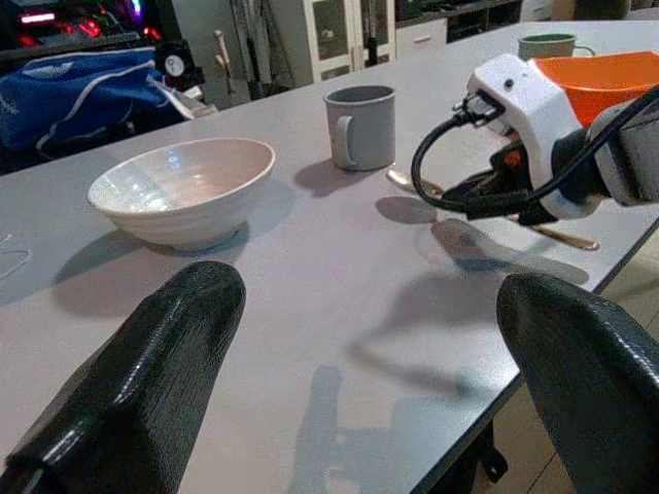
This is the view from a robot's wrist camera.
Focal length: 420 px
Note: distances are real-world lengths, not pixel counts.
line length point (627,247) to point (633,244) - 0.3 inches.
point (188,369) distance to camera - 2.9 inches.
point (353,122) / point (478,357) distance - 11.0 inches.
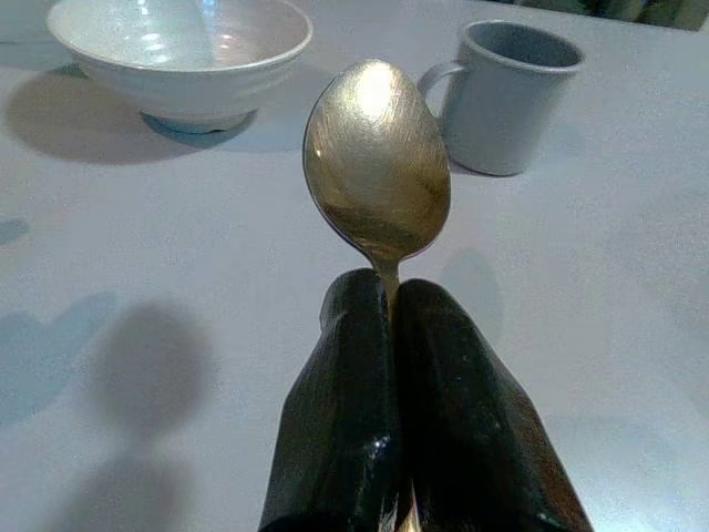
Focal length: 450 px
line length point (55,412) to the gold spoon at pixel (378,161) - 6.1 inches.
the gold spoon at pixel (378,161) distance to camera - 4.6 inches.
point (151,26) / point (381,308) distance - 13.3 inches.
